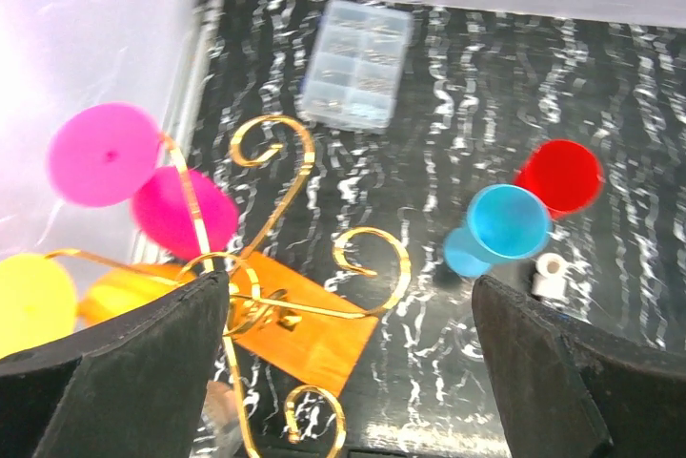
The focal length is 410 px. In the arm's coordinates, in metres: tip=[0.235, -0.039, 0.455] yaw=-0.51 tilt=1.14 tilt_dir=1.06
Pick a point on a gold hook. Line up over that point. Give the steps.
Gold hook: pixel (302, 388)
Spot straight below the gripper: (351, 327)
Error right in the image ≈ -0.064 m
Error up in the image ≈ -0.080 m
Image right, in the arm's axes = (cos(yaw), sin(yaw)) = (cos(-0.51), sin(-0.51)) = (0.873, -0.488)
Image up, in the arm's axes = (-sin(yaw), cos(yaw)) = (0.488, 0.873)
Move = error right · image right + error up · image up = -0.064 · (0.873, -0.488) + (-0.080) · (0.488, 0.873) = (-0.095, -0.039) m
Goal = tip + move = (0.235, -0.039) + (-0.095, -0.039) = (0.140, -0.078) m
Distance to move = √((-0.095)² + (-0.039)²) = 0.103 m
Lined up already (within 0.02 m)? 0.103 ≥ 0.02, so no
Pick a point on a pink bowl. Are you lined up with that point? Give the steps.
Pink bowl: pixel (159, 209)
Spot straight below the gripper: (351, 327)
Error right in the image ≈ -0.160 m
Error up in the image ≈ 0.085 m
Image right, in the arm's axes = (cos(yaw), sin(yaw)) = (cos(-0.51), sin(-0.51)) = (0.873, -0.488)
Image up, in the arm's axes = (-sin(yaw), cos(yaw)) = (0.488, 0.873)
Move = error right · image right + error up · image up = -0.160 · (0.873, -0.488) + 0.085 · (0.488, 0.873) = (-0.098, 0.152) m
Goal = tip + move = (0.235, -0.039) + (-0.098, 0.152) = (0.137, 0.113) m
Distance to move = √((-0.098)² + 0.152²) = 0.181 m
Lined up (within 0.02 m)? 0.181 ≥ 0.02, so no
